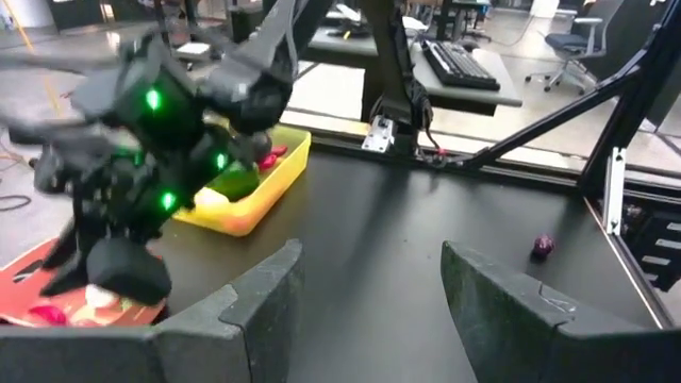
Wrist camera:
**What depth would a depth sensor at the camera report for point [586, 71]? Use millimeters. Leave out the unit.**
3922

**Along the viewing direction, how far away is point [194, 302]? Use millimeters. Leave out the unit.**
407

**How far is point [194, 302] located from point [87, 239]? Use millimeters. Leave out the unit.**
156

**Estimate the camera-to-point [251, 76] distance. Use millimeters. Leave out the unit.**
321

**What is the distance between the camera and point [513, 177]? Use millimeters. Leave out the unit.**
668

